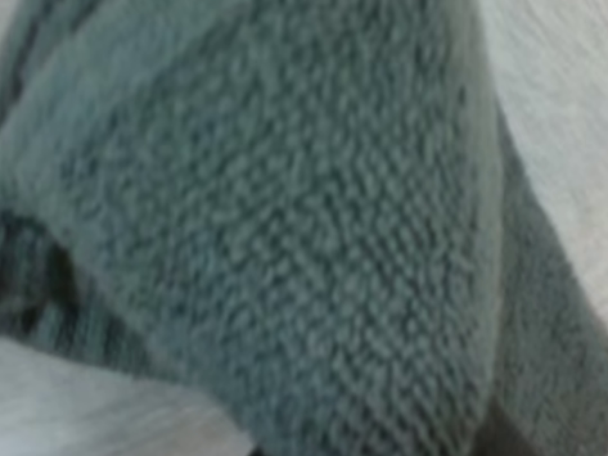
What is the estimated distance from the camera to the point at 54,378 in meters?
0.178

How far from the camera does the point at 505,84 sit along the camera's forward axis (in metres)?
0.245

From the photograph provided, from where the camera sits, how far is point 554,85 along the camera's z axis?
253 mm

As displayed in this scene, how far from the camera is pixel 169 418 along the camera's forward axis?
0.668 feet

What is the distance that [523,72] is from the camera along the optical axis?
248 millimetres

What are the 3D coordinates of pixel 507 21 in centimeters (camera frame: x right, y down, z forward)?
(6.4, -6.5, 24.4)

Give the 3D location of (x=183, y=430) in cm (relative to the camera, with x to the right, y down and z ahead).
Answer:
(-3.1, 5.3, 20.7)

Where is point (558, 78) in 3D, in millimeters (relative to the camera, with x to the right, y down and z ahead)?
(84, -49, 254)

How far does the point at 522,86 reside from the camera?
24.8 cm

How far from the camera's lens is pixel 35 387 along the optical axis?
182 millimetres

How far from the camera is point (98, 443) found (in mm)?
196

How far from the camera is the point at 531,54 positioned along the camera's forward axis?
249mm

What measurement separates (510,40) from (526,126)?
0.091 feet

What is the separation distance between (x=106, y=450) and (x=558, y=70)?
0.179 metres
